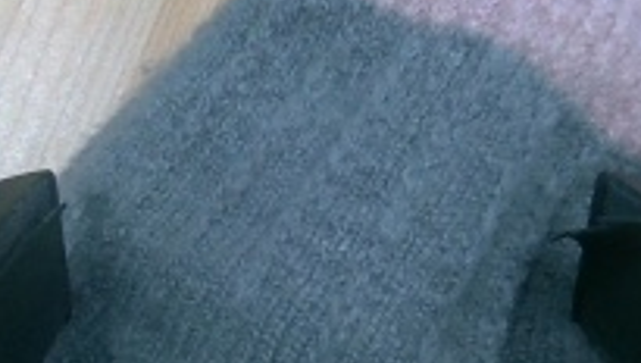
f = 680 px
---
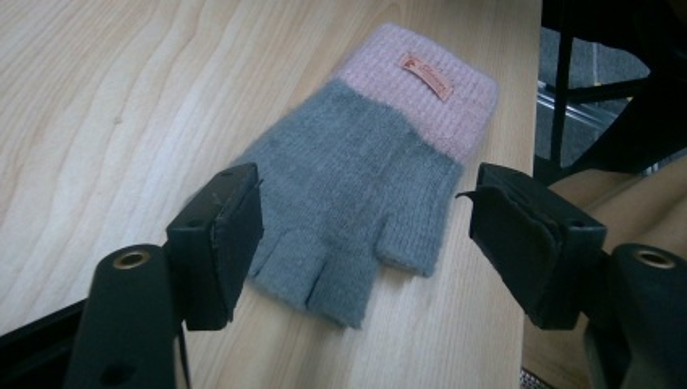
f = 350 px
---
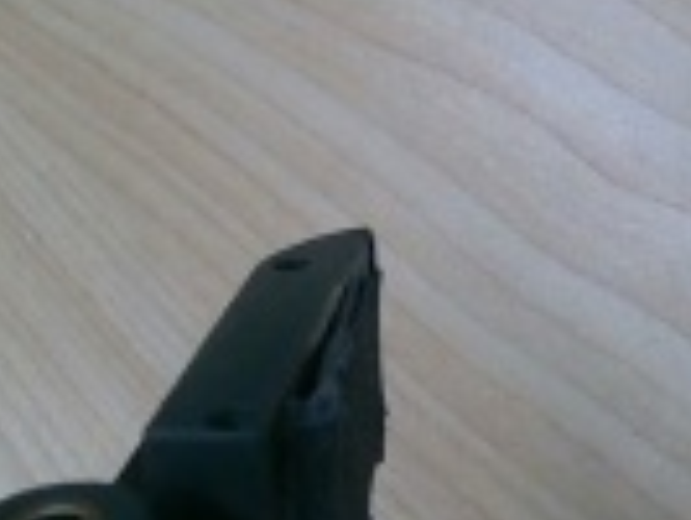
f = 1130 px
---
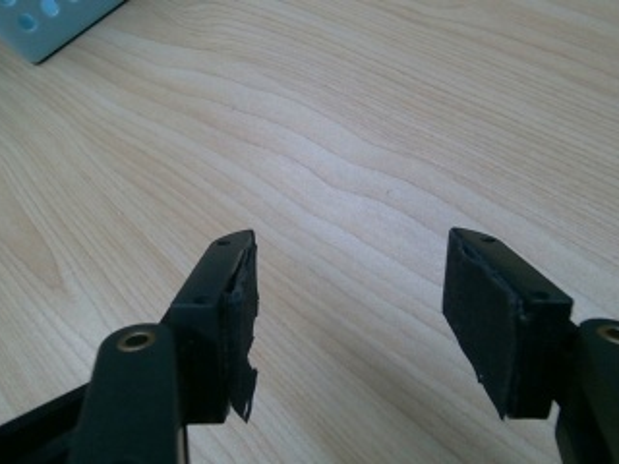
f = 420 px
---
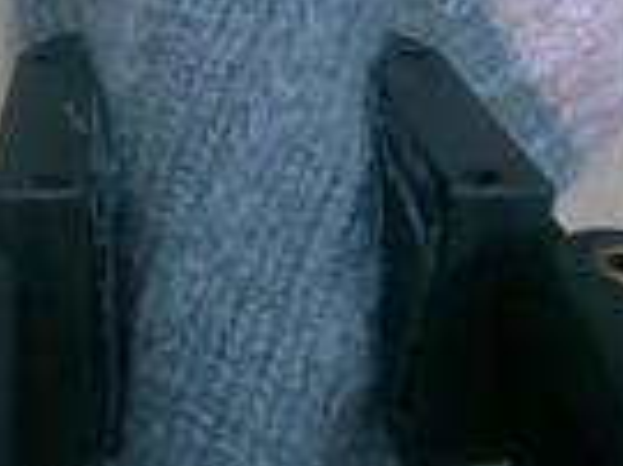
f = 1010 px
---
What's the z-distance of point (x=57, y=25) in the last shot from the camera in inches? Approximately 4.3 inches.
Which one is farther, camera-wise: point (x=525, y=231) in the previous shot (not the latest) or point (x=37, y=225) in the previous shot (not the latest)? Point (x=37, y=225) in the previous shot (not the latest) is deeper.
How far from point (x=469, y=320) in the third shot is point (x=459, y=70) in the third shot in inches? They're about 1.8 inches apart.
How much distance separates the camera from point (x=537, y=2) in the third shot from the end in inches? About 7.5 inches.
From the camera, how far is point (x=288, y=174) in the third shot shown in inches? Close to 7.4 inches.
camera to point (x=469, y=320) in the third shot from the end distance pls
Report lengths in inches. Approximately 6.6 inches.
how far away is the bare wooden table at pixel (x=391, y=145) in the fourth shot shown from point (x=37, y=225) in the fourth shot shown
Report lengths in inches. 6.5 inches or so.
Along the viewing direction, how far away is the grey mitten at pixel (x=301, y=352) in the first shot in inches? That's 3.5 inches.
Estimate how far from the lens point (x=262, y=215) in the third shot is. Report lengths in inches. It's 7.3 inches away.
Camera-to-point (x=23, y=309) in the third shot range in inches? Maybe 7.5 inches.
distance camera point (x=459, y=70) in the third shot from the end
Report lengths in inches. Its depth is about 7.4 inches.
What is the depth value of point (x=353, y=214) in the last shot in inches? It's about 3.5 inches away.
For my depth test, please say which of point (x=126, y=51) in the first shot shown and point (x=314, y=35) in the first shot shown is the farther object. I'd go with point (x=126, y=51) in the first shot shown.
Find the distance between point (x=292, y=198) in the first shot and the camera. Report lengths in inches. Maybe 3.9 inches.
